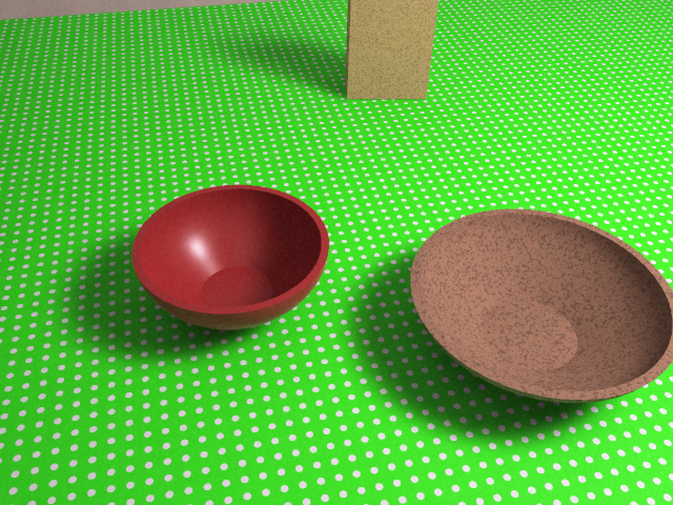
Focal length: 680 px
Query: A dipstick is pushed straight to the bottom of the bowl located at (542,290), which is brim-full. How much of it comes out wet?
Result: 32 mm
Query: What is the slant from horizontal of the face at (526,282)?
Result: 32°
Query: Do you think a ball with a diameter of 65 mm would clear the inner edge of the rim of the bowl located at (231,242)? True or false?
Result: True
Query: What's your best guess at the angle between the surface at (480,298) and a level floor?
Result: 31°
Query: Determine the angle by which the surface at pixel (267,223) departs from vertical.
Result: 36°
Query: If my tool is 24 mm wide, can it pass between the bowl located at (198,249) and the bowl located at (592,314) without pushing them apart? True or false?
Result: True
